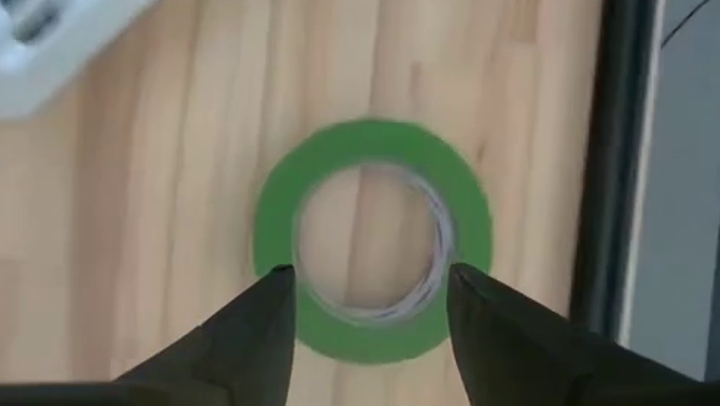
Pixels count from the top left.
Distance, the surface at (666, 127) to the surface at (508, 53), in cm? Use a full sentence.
Measured point to point, the surface at (666, 127) and the surface at (508, 53) are 10.4 cm apart.

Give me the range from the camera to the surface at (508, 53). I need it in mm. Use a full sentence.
Along the camera's viewing axis, the surface at (508, 53) is 279 mm out.

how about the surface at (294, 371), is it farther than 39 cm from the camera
no

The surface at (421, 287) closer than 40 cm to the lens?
yes

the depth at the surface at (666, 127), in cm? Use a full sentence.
The depth of the surface at (666, 127) is 29.0 cm.

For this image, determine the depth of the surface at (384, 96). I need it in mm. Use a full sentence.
In this image, the depth of the surface at (384, 96) is roughly 260 mm.

